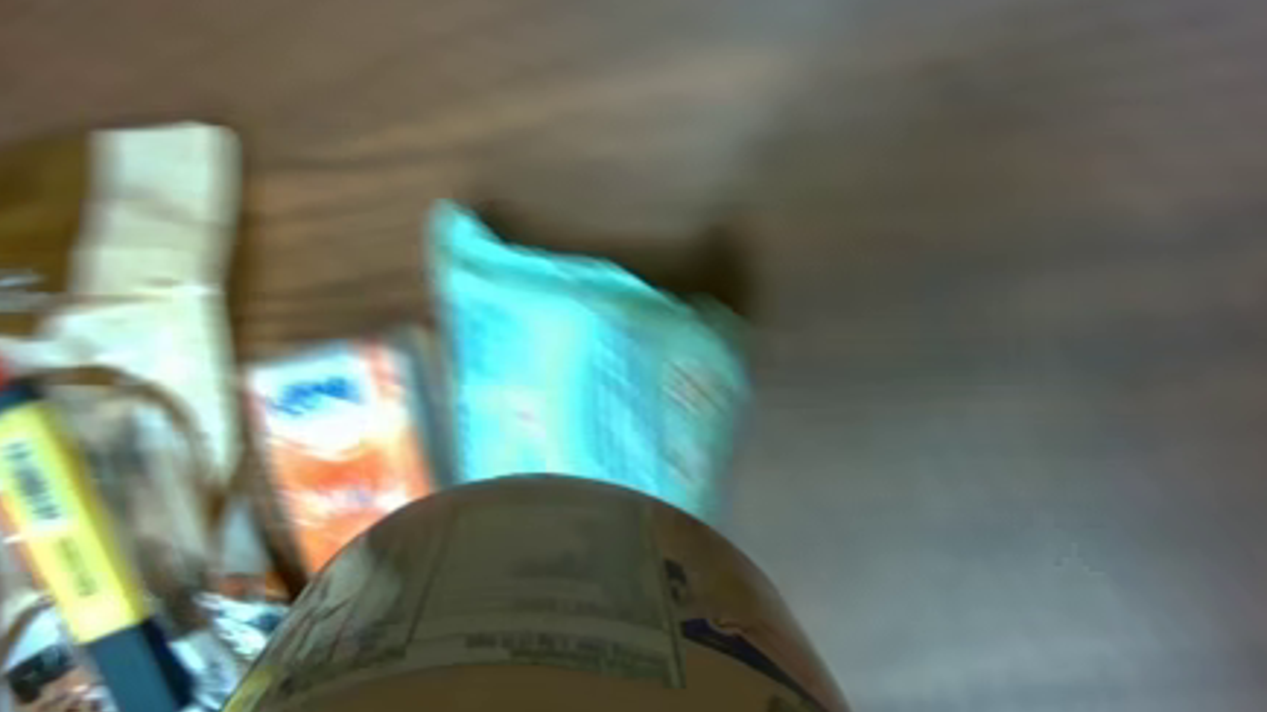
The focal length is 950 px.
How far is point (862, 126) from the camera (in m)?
0.208
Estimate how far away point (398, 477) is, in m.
0.259
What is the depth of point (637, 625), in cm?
7.9
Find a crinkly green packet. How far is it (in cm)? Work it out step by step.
Location: (599, 369)
Edge pixels: (451, 340), (745, 384)
Size in pixels = sqrt((745 - 451)**2 + (384 - 340)**2) = 297 px
Actual size ~ 7.2 cm
Distance from the camera = focal length * actual size / size in pixels = 950 * 7.2 / 297 = 23.0 cm
